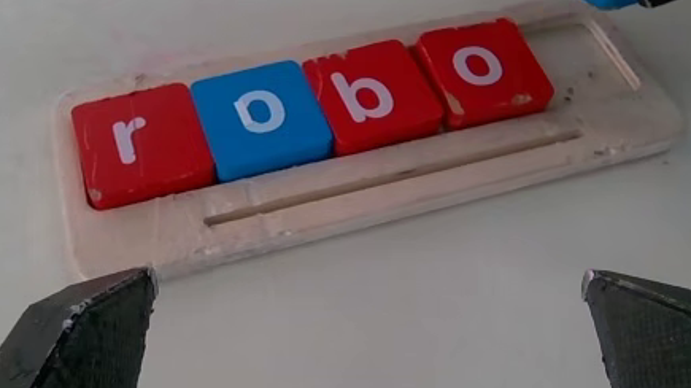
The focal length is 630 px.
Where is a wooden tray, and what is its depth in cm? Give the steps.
Location: (609, 115)
Opposite edges: (62, 194), (648, 77)
Size in pixels = √((648 - 62)² + (194 - 77)²) = 598 px
Physical size ≈ 17.4 cm
Depth = focal length · physical size / size in pixels = 630 · 17.4 / 598 = 18.3 cm
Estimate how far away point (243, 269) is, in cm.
15.2
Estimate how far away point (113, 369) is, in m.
0.083
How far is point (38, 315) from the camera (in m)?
0.076
